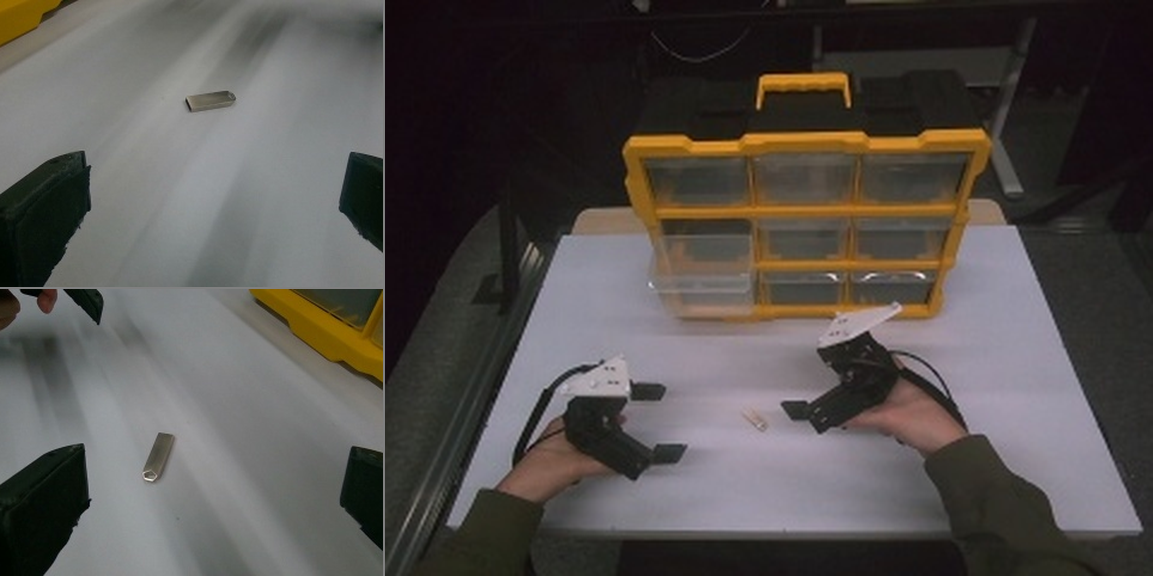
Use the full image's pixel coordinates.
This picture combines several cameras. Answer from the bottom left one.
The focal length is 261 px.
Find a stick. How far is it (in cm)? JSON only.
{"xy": [158, 456], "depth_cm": 18.6}
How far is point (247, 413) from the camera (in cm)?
20.2
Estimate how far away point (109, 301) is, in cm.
33.1
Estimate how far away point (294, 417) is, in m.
0.194
